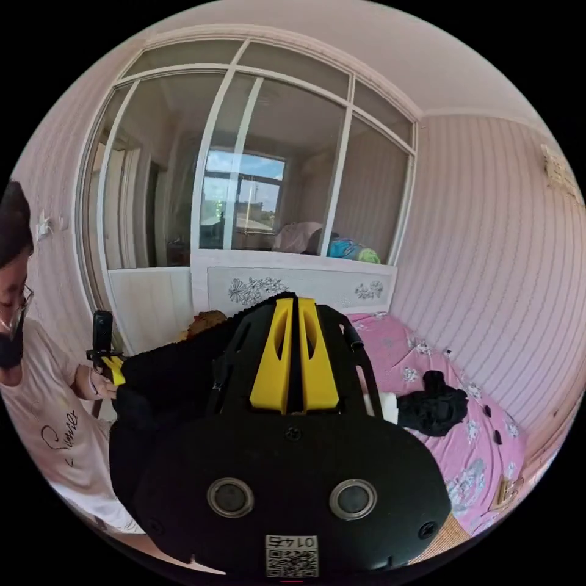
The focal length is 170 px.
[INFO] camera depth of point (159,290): 98.7 cm
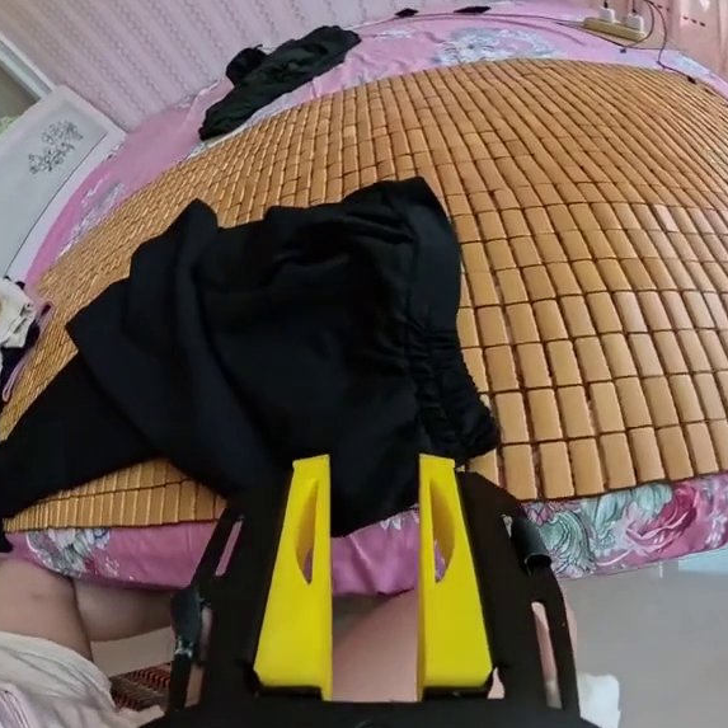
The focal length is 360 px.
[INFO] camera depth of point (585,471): 20.4 cm
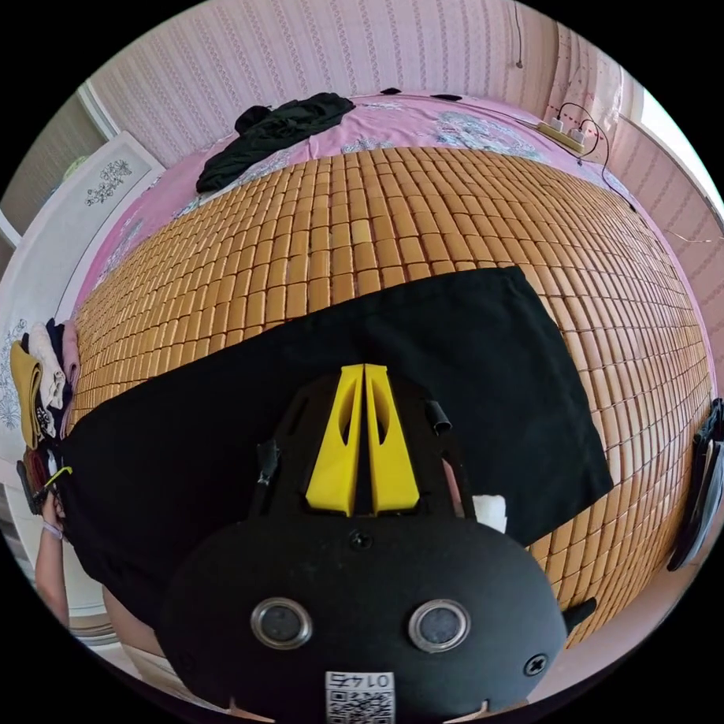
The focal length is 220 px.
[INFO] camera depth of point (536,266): 17.9 cm
